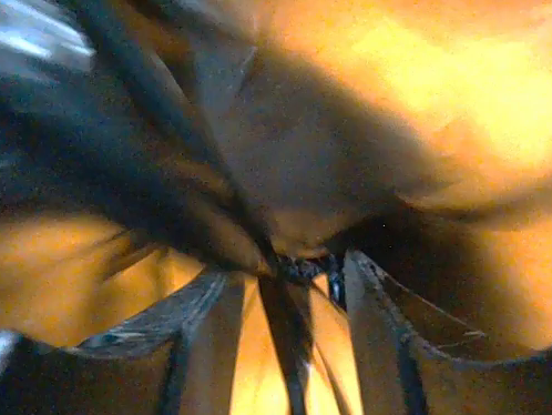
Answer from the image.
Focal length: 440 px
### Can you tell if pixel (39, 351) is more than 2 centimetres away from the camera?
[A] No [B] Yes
[B]

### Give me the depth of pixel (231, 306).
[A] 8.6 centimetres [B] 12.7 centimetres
[B]

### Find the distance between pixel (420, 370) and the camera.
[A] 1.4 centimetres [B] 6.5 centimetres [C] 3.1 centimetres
[B]

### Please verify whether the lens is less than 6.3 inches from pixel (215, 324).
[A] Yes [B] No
[A]

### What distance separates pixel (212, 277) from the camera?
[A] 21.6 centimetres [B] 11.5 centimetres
[B]

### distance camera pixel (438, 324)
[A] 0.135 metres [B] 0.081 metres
[B]

